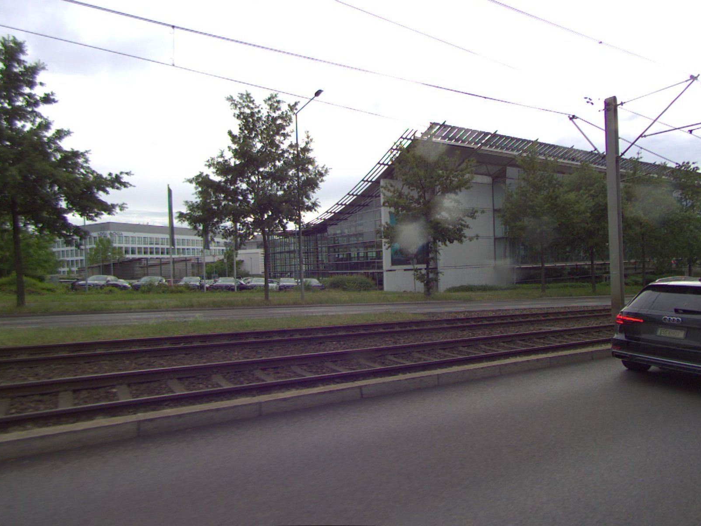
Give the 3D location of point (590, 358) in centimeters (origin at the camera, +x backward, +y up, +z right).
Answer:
(-553, -114, 298)

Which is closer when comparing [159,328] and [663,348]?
[663,348]

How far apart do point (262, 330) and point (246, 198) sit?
1409 centimetres

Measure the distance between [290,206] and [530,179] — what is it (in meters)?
24.1

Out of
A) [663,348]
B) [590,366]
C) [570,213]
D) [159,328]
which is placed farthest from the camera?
[570,213]

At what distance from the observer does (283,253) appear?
7538cm

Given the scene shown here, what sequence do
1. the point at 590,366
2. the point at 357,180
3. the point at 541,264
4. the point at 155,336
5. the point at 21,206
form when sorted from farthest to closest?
1. the point at 357,180
2. the point at 541,264
3. the point at 21,206
4. the point at 155,336
5. the point at 590,366

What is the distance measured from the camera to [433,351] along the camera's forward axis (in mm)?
8570

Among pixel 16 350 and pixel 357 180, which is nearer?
pixel 16 350

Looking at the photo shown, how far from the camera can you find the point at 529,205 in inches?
1559

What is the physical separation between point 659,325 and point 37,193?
851 inches

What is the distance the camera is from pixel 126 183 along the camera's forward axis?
865 inches

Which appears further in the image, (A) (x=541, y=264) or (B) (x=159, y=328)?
(A) (x=541, y=264)

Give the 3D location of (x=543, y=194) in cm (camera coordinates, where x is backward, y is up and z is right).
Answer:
(-3724, 553, 1619)

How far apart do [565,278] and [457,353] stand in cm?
5200

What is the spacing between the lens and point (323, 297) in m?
26.4

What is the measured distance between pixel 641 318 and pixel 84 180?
22230mm

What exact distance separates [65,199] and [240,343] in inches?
629

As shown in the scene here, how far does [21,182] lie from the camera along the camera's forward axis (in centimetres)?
1680

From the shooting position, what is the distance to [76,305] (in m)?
19.7

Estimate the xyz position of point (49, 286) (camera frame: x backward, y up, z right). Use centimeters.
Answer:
(-2851, -155, -2059)

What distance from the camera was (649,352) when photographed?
16.8 ft

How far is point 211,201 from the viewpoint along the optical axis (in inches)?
871
